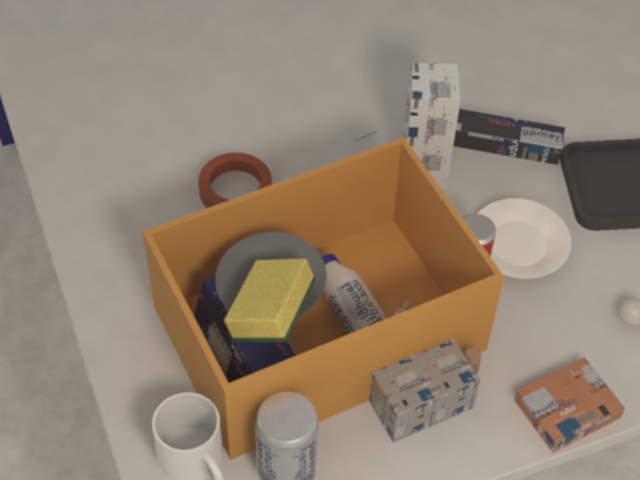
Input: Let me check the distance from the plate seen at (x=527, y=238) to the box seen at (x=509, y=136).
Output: 0.17 metres
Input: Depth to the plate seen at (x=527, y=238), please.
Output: 1.75 metres
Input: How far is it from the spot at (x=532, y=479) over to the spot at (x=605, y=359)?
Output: 0.73 metres
